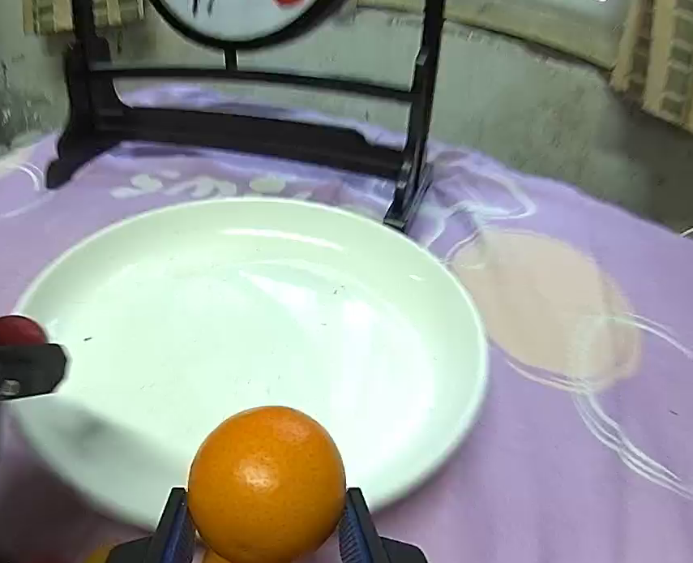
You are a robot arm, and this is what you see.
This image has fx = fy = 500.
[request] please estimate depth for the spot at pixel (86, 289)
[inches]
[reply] Looks like 11.1 inches.
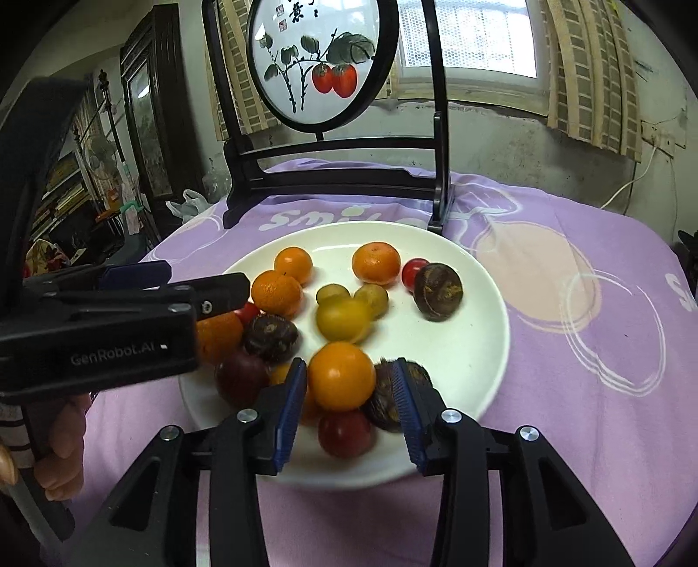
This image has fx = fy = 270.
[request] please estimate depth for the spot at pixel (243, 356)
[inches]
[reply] Looks like 6.2 inches.
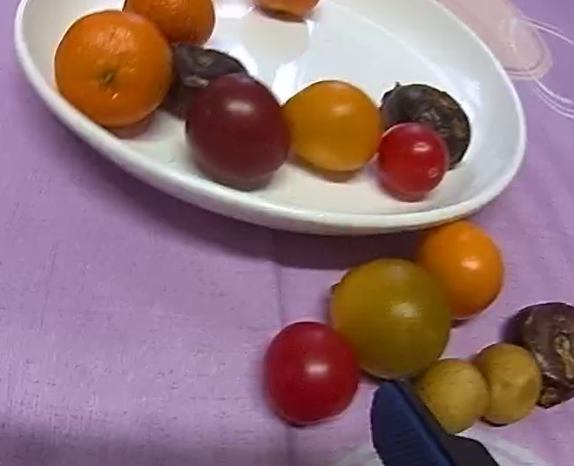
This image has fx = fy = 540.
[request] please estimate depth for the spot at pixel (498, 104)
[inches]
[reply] Looks like 10.5 inches.
